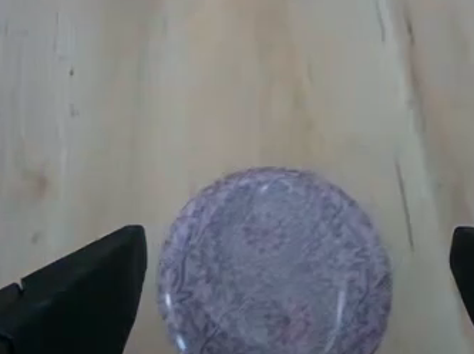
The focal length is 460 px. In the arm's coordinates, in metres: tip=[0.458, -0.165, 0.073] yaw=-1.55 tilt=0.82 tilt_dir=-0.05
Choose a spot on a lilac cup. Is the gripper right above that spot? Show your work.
Lilac cup: pixel (275, 282)
Where the gripper would land: (296, 257)
Offset right in the image: about -0.006 m
Offset up in the image: about -0.006 m
Image right, in the arm's axes = (cos(yaw), sin(yaw)) = (cos(-1.55), sin(-1.55)) = (0.021, -1.000)
Image up, in the arm's axes = (-sin(yaw), cos(yaw)) = (1.000, 0.021)
Move = offset right * image right + offset up * image up = -0.006 * (0.021, -1.000) + (-0.006) * (1.000, 0.021) = (-0.006, 0.006) m
Target = tip + move = (0.458, -0.165) + (-0.006, 0.006) = (0.452, -0.159) m
Distance to move = sqrt((-0.006)^2 + 0.006^2) = 0.008 m
Lined up (within 0.02 m)? 0.008 < 0.02, so yes
